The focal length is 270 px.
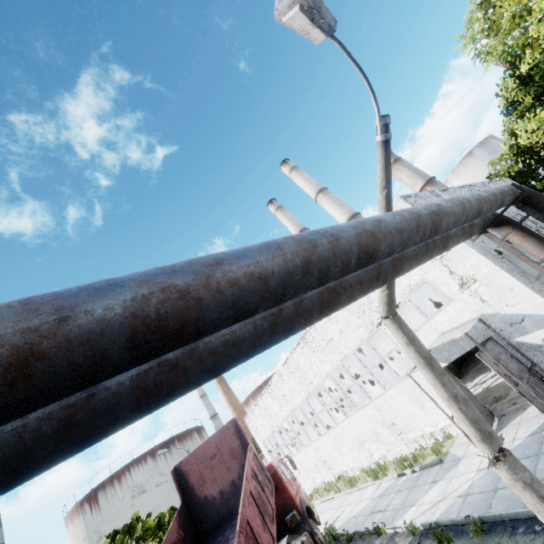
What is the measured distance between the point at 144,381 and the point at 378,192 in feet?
17.2

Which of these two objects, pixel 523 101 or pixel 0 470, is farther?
pixel 523 101

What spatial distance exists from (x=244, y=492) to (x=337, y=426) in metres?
11.4

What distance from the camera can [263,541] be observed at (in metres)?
6.60

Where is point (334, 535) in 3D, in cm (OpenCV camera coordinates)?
(257, 1085, 1118)

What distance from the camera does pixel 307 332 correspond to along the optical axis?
1698 centimetres

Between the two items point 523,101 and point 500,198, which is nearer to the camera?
point 500,198

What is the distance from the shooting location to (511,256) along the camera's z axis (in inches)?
895

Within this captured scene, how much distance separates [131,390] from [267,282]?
135 cm

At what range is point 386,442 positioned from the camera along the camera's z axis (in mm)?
14344

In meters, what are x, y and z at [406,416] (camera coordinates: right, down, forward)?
(6.43, 6.92, 12.98)

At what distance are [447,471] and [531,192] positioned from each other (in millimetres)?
9541

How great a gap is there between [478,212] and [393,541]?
32.3 feet

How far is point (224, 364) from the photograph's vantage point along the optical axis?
263 cm

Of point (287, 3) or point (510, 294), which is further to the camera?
point (510, 294)

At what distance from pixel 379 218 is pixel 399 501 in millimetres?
11907

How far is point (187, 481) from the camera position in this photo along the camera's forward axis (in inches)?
406

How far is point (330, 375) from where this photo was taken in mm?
16406

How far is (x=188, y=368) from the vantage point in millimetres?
2385

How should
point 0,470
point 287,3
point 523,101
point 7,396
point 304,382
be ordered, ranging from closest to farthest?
point 7,396 < point 0,470 < point 287,3 < point 523,101 < point 304,382

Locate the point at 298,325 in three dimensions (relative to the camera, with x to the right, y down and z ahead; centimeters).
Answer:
(32, 64, 325)

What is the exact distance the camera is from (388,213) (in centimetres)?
359

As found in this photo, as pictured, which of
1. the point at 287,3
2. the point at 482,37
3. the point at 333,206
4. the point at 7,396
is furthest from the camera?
the point at 333,206
